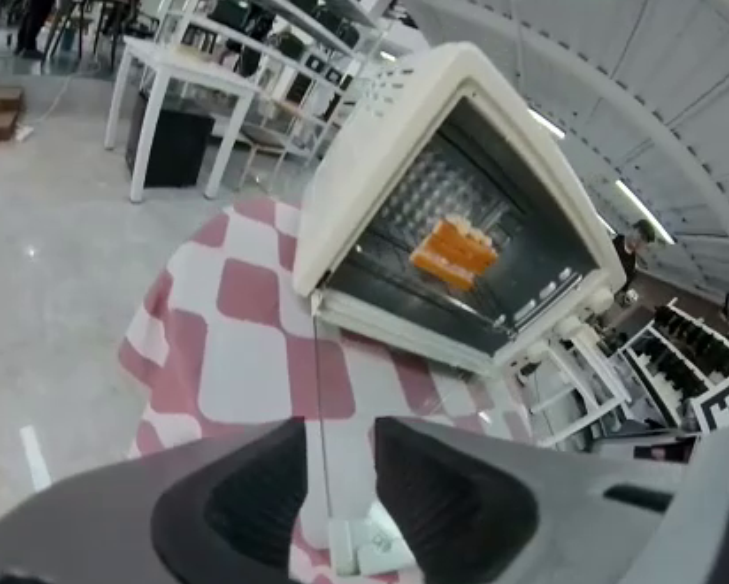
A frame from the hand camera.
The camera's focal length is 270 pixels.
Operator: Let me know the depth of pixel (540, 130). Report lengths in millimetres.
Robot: 179 millimetres.
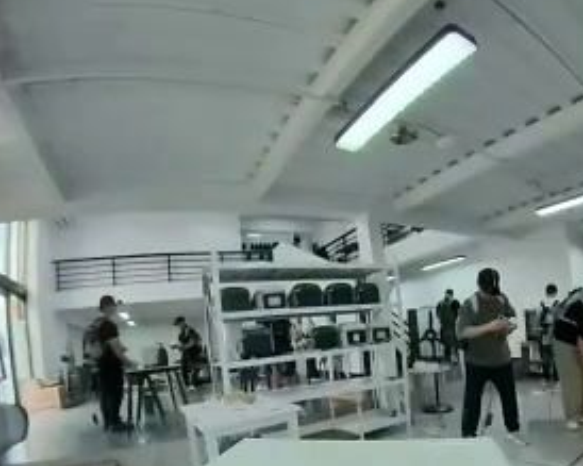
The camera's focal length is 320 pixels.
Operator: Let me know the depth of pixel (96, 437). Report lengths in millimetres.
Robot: 2893 millimetres.
